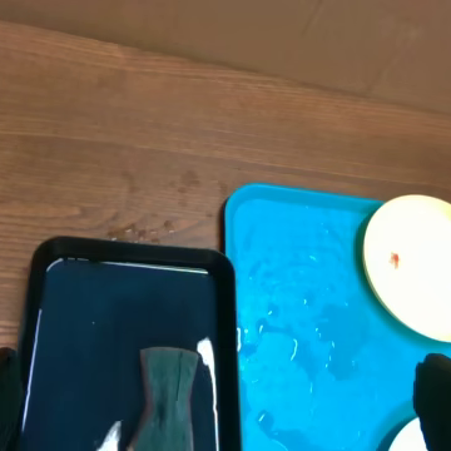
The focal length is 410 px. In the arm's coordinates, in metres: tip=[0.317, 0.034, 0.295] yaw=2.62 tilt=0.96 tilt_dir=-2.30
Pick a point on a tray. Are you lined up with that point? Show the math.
Tray: pixel (331, 355)
Going straight down, the gripper lands at: (118, 416)
Offset right in the image ~ 0.216 m
Offset up in the image ~ 0.064 m
Image right, in the arm's axes = (cos(yaw), sin(yaw)) = (cos(2.62), sin(2.62)) = (-0.867, 0.498)
Image up, in the arm's axes = (-sin(yaw), cos(yaw)) = (-0.498, -0.867)
Move = offset right * image right + offset up * image up = 0.216 * (-0.867, 0.498) + 0.064 * (-0.498, -0.867) = (-0.219, 0.052) m
Target = tip + move = (0.317, 0.034) + (-0.219, 0.052) = (0.098, 0.086) m
Length of the move = sqrt((-0.219)**2 + 0.052**2) = 0.225 m
Lined up (within 0.02 m)? 0.225 >= 0.02, so no
